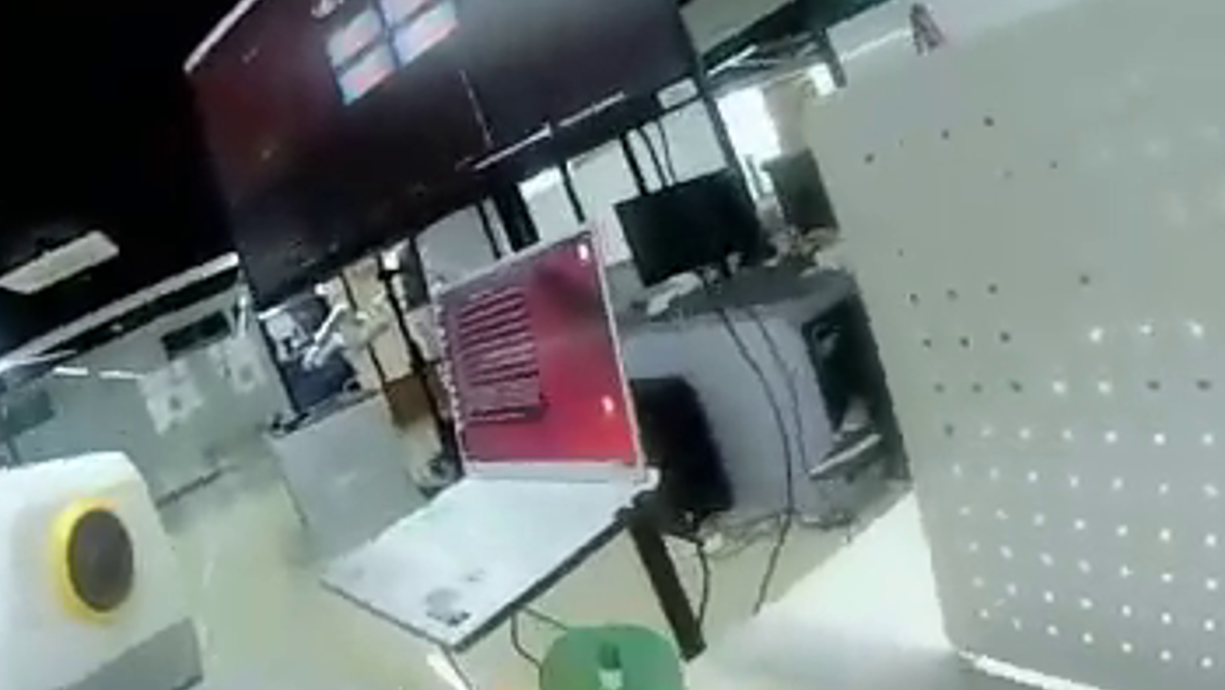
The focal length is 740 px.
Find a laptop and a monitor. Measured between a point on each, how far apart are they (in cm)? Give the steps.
Laptop: at (533, 348), depth ~ 77.1 cm
Monitor: at (477, 1), depth ~ 58.7 cm
Offset across the image ~ 30.3 cm
Depth offset = 77.1 - 58.7 = 18.4 cm
Distance = sqrt(offset across the image**2 + depth offset**2) = sqrt(30.3**2 + 18.4**2) = 35.4 cm
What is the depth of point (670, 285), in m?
3.03
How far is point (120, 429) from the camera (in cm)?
473.8
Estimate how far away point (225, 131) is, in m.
0.77
